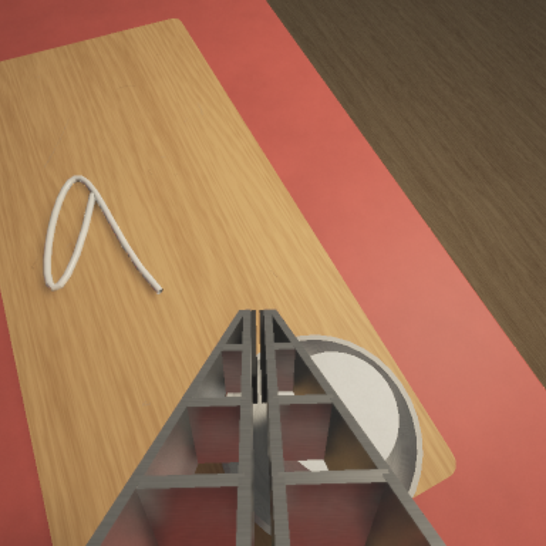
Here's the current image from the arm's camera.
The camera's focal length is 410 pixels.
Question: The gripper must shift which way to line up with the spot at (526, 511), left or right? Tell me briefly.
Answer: The spot at (526, 511) is positioned to the gripper's right.

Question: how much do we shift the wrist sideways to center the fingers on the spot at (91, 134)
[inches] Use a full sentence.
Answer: Relative to the jaws, the side-to-side position of the spot at (91, 134) is 5.4in to the left.

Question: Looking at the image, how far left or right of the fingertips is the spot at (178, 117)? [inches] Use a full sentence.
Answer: The arm's lateral step to align the jaws with the spot at (178, 117) is 2.6in to the left.

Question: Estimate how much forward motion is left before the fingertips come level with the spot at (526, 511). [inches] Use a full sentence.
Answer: Moving straight along its axis, the tool tip reaches the level of the spot at (526, 511) after 0.4in.

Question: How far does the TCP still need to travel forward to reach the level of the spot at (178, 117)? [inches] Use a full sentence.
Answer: The axial distance from the jaws to the spot at (178, 117) is 11.2in.

